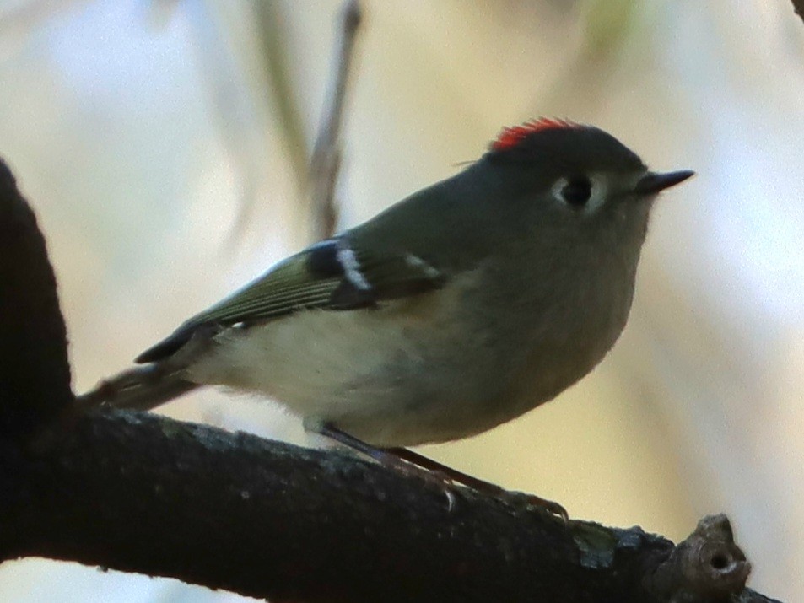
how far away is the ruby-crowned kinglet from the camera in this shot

0.221 m

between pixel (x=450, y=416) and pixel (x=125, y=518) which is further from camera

pixel (x=450, y=416)

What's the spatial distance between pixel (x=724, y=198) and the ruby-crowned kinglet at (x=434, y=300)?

0.111 m

